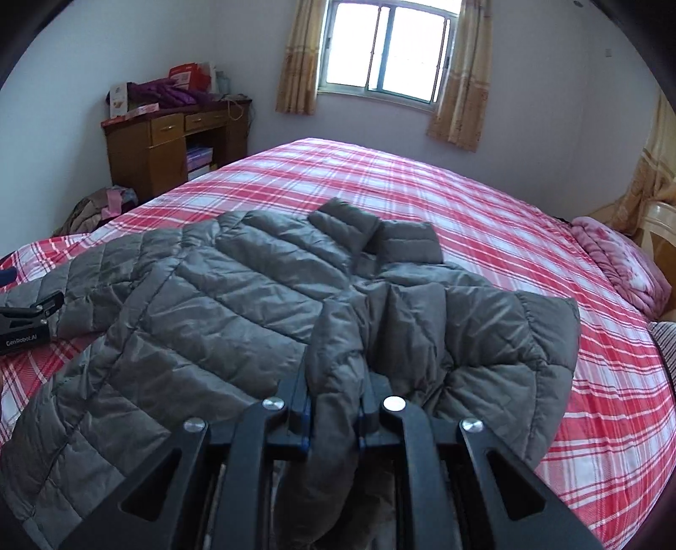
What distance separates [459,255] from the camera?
0.417 meters

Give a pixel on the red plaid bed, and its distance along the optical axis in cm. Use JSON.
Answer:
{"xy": [486, 220], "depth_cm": 62.1}

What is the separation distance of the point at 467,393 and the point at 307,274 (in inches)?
7.93

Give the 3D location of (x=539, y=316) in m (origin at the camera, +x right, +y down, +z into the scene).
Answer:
(0.193, 0.024, 0.180)

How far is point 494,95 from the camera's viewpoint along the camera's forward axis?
123.4 centimetres

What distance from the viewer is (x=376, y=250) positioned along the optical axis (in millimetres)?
348

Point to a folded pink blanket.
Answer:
(621, 258)

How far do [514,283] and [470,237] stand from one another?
15.2 centimetres

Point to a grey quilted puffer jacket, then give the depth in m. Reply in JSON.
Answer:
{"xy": [237, 296], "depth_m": 0.235}

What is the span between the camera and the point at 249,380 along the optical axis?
6.81 inches

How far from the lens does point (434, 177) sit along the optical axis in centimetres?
87.7

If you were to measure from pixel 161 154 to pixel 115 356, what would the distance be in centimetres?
158.2

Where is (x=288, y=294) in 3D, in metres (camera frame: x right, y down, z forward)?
(-0.041, 0.005, 0.256)

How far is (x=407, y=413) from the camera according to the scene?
0.234 ft

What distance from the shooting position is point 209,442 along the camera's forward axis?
0.198 ft

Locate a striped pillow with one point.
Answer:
(666, 334)

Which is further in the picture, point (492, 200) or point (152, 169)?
point (152, 169)

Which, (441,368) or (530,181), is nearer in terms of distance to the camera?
(441,368)

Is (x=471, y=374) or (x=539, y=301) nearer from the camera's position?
(x=471, y=374)

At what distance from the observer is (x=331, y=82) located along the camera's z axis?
1642 mm

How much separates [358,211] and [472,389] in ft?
0.945
